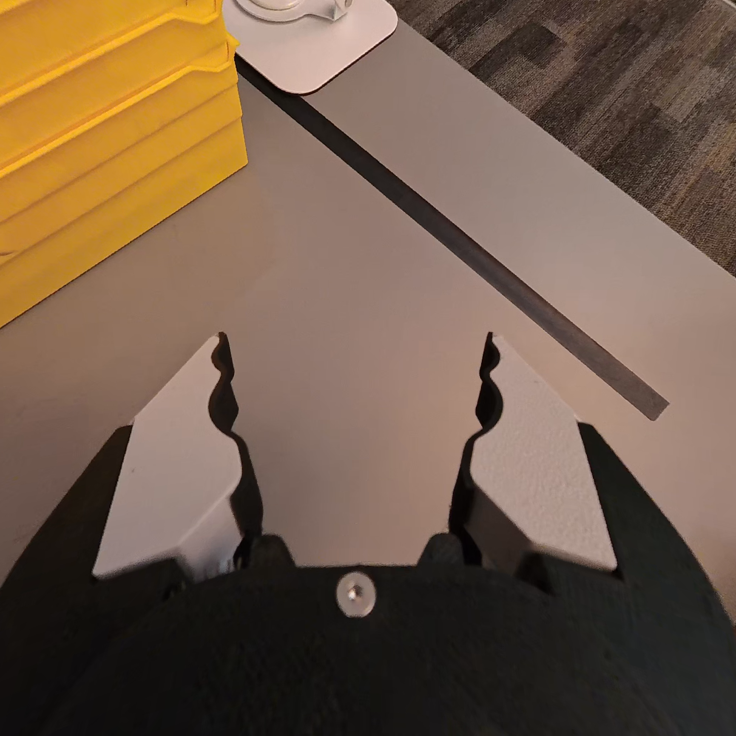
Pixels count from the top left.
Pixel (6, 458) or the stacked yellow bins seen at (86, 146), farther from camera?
pixel (6, 458)
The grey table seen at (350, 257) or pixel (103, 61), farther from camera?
the grey table seen at (350, 257)
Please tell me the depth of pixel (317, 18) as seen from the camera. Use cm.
about 33.9 centimetres
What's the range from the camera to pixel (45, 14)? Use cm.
about 13.9 centimetres
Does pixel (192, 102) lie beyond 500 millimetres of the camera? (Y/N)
N
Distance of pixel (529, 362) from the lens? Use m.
about 0.293 metres
